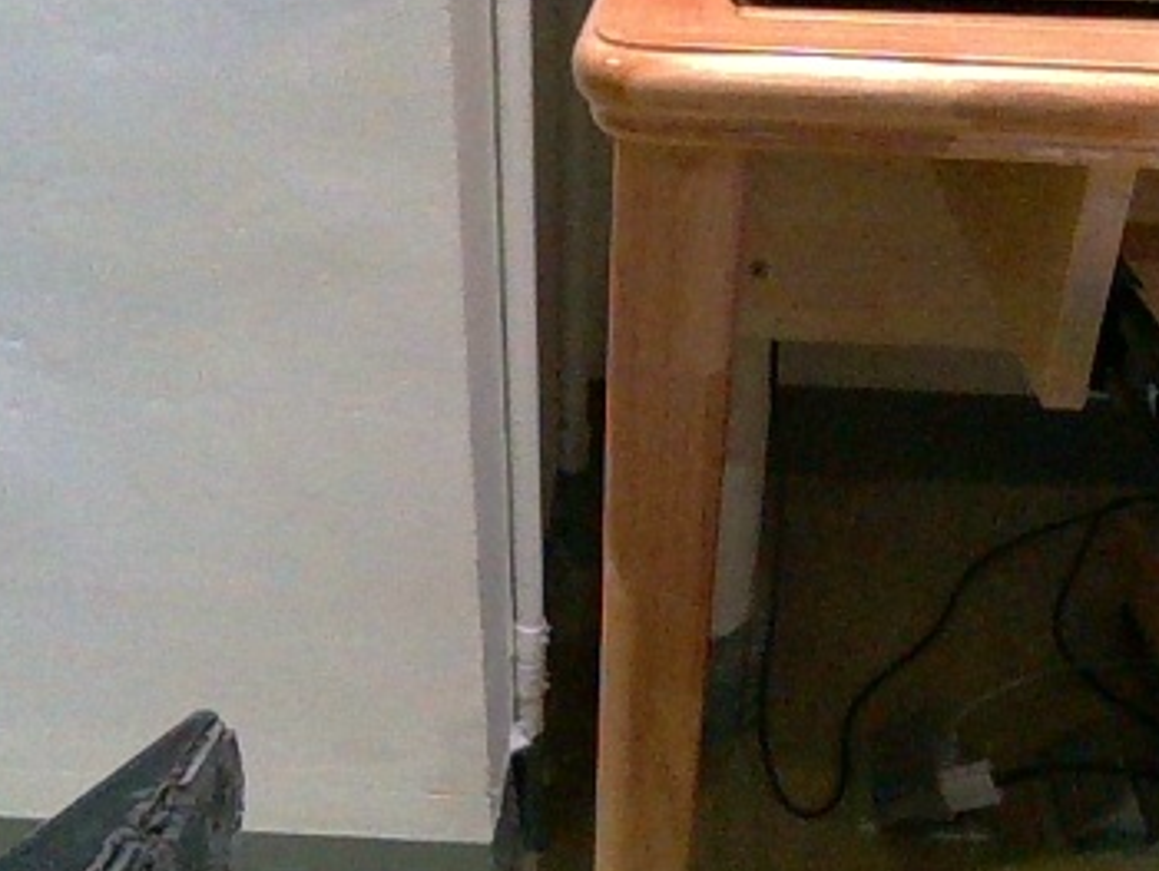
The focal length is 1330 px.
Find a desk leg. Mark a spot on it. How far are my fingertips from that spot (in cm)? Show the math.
Where the fingertips would meet: pixel (759, 774), depth ~ 10.2 cm
Desk leg: pixel (680, 197), depth ~ 36.3 cm
Ahead = object depth - fingertip depth = 36.3 - 10.2 = 26.1 cm
Right of the fingertips ~ 0.1 cm
Down from the fingertips ~ -10.3 cm
Total distance = sqrt(ahead**2 + right**2 + down**2) = sqrt(26.1**2 + 0.1**2 + (-10.3)**2) = 28.1 cm
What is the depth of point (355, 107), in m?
0.667
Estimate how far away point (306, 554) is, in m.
0.808
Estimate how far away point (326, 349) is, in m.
0.737
